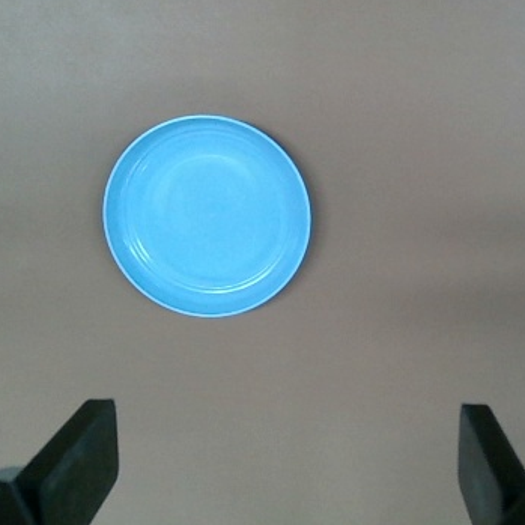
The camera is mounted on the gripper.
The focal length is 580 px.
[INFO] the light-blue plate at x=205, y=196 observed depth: 57 centimetres.
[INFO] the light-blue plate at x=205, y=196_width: 20 centimetres.
